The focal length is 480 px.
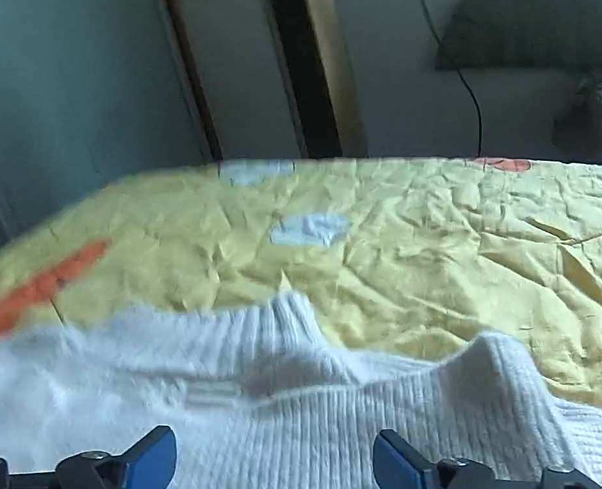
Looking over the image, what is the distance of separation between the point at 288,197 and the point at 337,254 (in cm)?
15.1

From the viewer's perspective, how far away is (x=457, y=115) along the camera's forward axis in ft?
3.866

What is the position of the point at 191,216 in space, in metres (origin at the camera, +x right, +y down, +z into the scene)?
(-0.118, -0.033, 0.516)

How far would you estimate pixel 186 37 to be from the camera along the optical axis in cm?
139.6

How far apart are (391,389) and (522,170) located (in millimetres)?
369

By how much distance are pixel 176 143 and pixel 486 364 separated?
136.9 centimetres

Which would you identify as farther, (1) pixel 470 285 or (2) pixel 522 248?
(2) pixel 522 248

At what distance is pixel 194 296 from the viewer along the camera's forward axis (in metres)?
0.354

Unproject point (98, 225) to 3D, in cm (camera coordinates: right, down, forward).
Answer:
(-24.9, -2.9, 56.1)

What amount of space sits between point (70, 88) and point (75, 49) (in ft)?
0.360

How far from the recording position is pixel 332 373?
216 mm

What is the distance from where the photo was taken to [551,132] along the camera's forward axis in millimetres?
1091

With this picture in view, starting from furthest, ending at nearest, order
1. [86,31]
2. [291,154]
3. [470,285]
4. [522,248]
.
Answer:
[291,154]
[86,31]
[522,248]
[470,285]

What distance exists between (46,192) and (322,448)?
997 millimetres

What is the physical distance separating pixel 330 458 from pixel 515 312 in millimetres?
155

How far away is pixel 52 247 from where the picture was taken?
53.5 cm

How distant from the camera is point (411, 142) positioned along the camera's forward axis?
1.257m

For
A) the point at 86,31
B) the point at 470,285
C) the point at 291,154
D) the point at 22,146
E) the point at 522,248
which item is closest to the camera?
the point at 470,285

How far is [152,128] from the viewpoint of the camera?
51.52 inches

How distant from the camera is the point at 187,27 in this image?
54.48 inches

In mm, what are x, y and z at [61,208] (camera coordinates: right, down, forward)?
(-544, -97, 1006)

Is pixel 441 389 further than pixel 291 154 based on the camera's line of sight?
No

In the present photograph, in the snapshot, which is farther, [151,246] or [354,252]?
[151,246]
